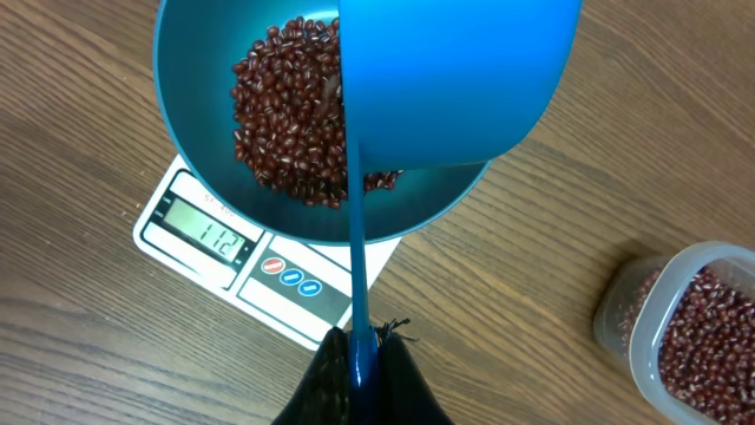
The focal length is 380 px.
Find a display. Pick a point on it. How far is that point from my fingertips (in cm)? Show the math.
Where the fingertips would meet: at (373, 351), depth ≈ 9.5 cm
Display: at (186, 218), depth ≈ 24.9 cm
Forward = object depth - fingertip depth = 24.9 - 9.5 = 15.4 cm
Right of the fingertips ≈ -12.2 cm
Down from the fingertips ≈ -2.9 cm
Straight-line distance = √(forward² + right² + down²) = √(15.4² + (-12.2)² + (-2.9)²) = 19.9 cm
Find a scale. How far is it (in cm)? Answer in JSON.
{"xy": [281, 278], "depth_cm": 25.6}
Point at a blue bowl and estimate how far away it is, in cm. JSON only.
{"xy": [208, 30], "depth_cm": 19.8}
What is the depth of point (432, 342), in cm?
28.7
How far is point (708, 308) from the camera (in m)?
0.280
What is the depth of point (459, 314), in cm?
29.0
